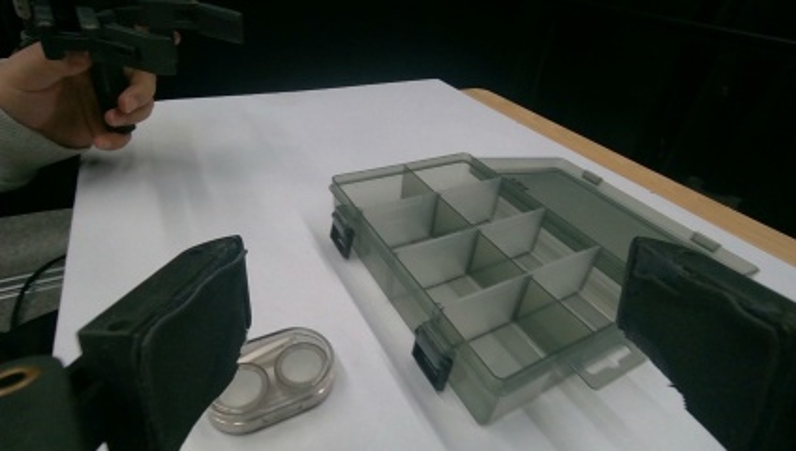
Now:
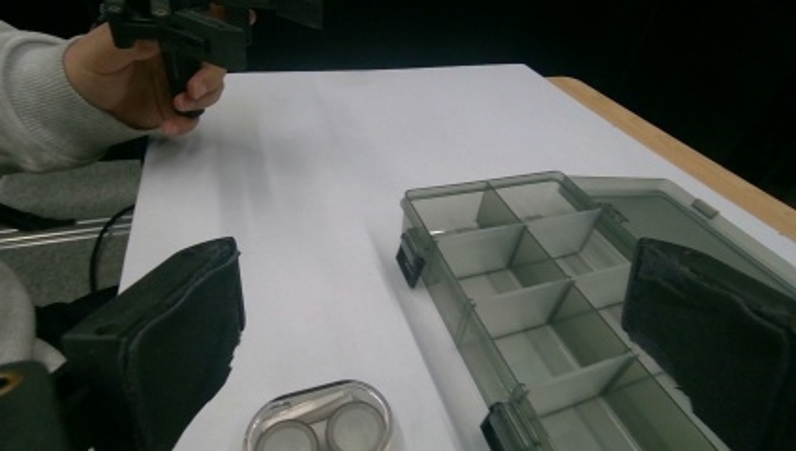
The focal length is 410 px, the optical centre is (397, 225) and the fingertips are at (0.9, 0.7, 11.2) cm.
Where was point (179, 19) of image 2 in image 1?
[108, 32]
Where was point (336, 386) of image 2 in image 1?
[282, 333]
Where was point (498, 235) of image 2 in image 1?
[416, 204]
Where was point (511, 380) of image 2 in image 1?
[430, 304]
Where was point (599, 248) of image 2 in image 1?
[504, 211]
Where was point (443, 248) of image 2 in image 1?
[369, 217]
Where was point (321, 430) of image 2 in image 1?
[271, 368]
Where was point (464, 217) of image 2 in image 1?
[389, 198]
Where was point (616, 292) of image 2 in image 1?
[521, 242]
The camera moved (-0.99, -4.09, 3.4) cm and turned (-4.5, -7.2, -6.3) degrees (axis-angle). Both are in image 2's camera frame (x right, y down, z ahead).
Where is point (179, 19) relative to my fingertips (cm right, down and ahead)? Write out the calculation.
In image 1: (108, 32)
Lens distortion: small
With the camera's turn undone = (108, 32) rotated by (4.5, 7.2, 6.3) degrees = (192, -20)
Disparity in y = -20 − 19 = -39 px
Pixels from centre = -20 − 225 = -245 px
Depth = (focal length × move down − pixels from centre × move ahead) / disparity = (410 × (-4.09) − (-245) × 3.4) / (-39) = (-1676.9 − (-833)) / (-39) = -843.9 / (-39) = 21.6 cm
Right of the camera ≈ -11.6 cm
Down from the camera ≈ -10.9 cm
Offset = (right, down, depth) − fingertips = (-11.6, -10.9, 21.6) − (0.9, 0.7, 11.2) = (-12.5, -11.6, 10.4) cm
Would closing now pinch that exact spot? no
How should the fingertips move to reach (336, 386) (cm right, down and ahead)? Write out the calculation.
In image 1: (282, 333)
Lens distortion: small
With the camera's turn undone = (282, 333) rotated by (4.5, 7.2, 6.3) degrees = (328, 287)
Disparity in y = 287 − 386 = -99 px
Pixels from centre = 287 − 225 = 62 px
Depth = (focal length × move down − pixels from centre × move ahead) / disparity = (410 × (-4.09) − 62 × 3.4) / (-99) = (-1676.9 − 210.8) / (-99) = -1887.7 / (-99) = 19.1 cm
Right of the camera = (x − centre x) × depth / focal length = (336 − 397) × 19.1 / 410 = -2.8 cm
Down from the camera = (y − centre y) × depth / focal length = (386 − 225) × 19.1 / 410 = 7.5 cm
Offset = (right, down, depth) − fingertips = (-2.8, 7.5, 19.1) − (0.9, 0.7, 11.2) = (-3.7, 6.8, 7.9) cm
Would closing now pinch that exact spot? no
